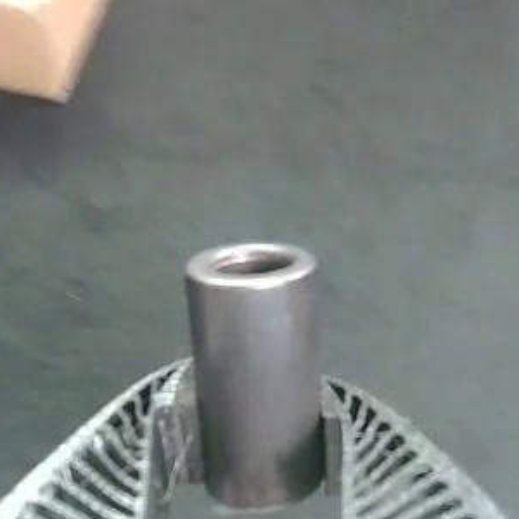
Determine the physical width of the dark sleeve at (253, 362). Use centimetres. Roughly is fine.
2 centimetres.
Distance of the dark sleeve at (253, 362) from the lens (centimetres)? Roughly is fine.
11 centimetres.
